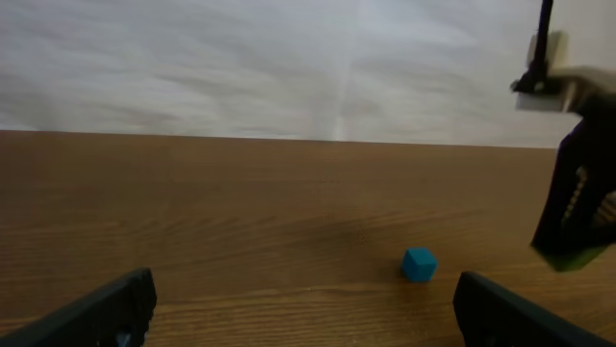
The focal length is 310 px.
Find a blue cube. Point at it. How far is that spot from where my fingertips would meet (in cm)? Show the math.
Where the fingertips would meet: at (301, 289), depth ≈ 9.6 cm
Blue cube: at (420, 260), depth ≈ 35.4 cm
Forward = object depth − fingertip depth = 35.4 − 9.6 = 25.8 cm
Right of the fingertips ≈ 13.5 cm
Down from the fingertips ≈ 6.3 cm
Distance = √(forward² + right² + down²) = √(25.8² + 13.5² + 6.3²) = 29.8 cm
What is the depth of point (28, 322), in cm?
25.7
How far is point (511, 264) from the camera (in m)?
0.403
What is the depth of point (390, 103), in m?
0.673
